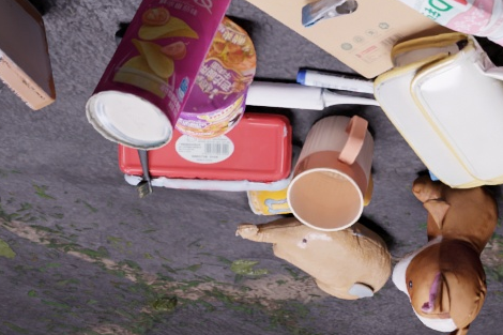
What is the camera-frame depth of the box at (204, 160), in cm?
113.7
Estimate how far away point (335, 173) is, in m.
1.030
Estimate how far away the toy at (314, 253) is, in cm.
129.7
